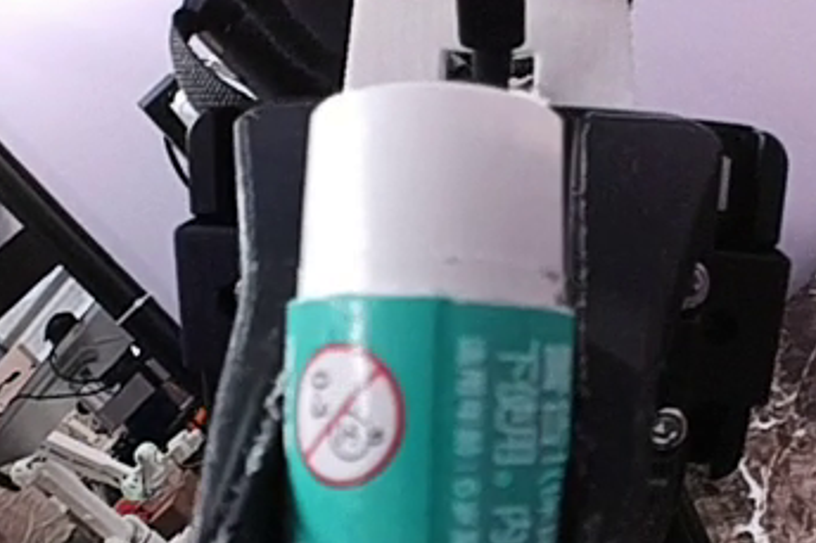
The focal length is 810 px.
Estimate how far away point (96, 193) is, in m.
0.677
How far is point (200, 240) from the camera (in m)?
0.127
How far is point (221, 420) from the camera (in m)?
0.067
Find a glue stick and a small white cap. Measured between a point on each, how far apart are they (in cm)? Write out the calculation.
Glue stick: pixel (425, 316), depth ≈ 5.4 cm
Small white cap: pixel (437, 179), depth ≈ 5.5 cm
Gap in the image plane ≈ 1.0 cm
Depth gap = 5.5 - 5.4 = 0.1 cm
Total distance = sqrt(gap in the image plane^2 + depth gap^2) = sqrt(1.0^2 + 0.1^2) = 1.0 cm
